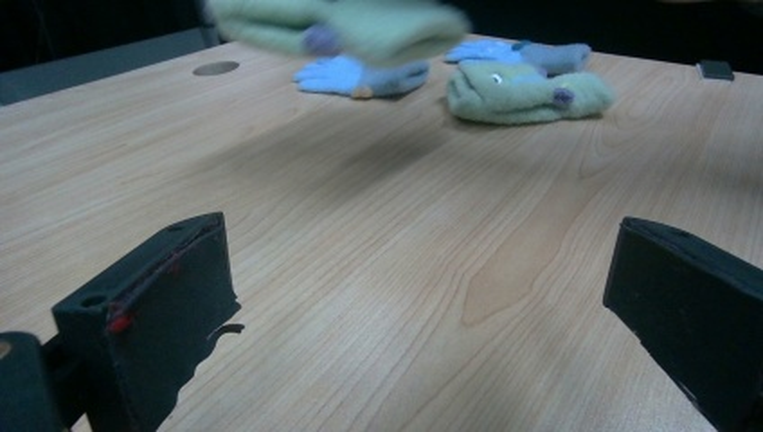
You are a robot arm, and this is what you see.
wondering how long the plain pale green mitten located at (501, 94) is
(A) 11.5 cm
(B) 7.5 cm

A

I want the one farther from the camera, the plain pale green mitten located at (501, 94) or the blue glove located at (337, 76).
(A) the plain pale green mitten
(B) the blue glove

B

